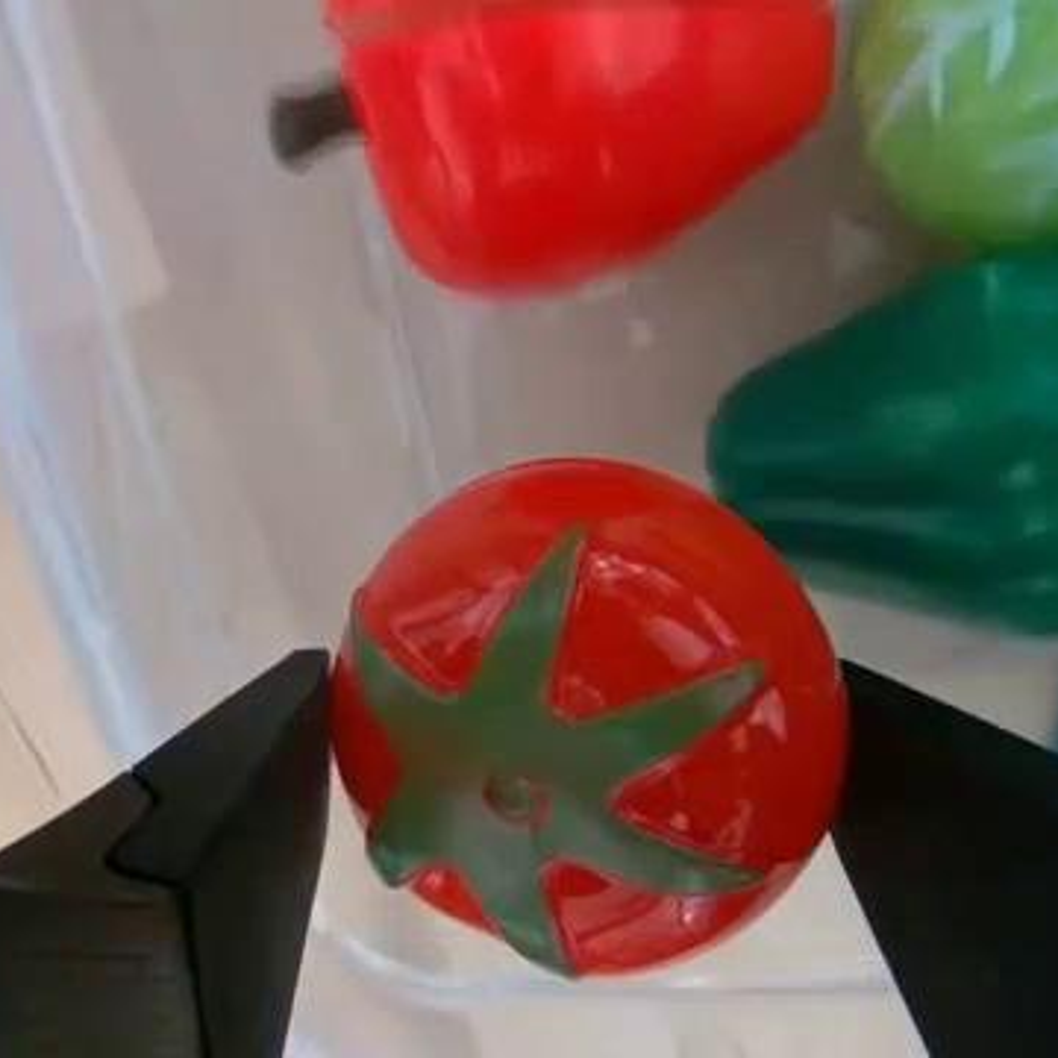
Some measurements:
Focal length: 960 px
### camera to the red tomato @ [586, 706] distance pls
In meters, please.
Close to 0.083 m.

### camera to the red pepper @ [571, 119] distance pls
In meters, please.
Close to 0.097 m.

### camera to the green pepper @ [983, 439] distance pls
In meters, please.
Close to 0.102 m.

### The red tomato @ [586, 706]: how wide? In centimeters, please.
It's about 5.0 cm across.

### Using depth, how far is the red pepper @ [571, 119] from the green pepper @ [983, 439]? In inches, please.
About 2.2 in, straight-line.

